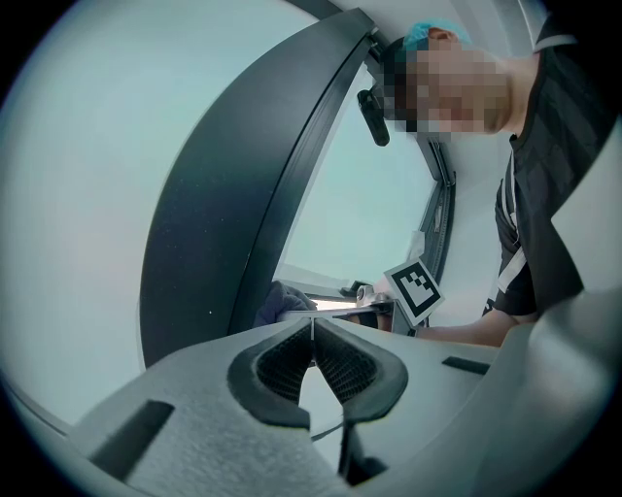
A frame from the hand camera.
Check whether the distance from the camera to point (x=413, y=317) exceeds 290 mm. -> no
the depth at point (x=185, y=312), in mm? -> 86 mm
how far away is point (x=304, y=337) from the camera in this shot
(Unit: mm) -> 92 mm
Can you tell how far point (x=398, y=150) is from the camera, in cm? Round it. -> 46 cm
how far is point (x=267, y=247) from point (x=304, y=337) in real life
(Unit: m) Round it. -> 0.09 m
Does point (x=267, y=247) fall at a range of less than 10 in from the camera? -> yes
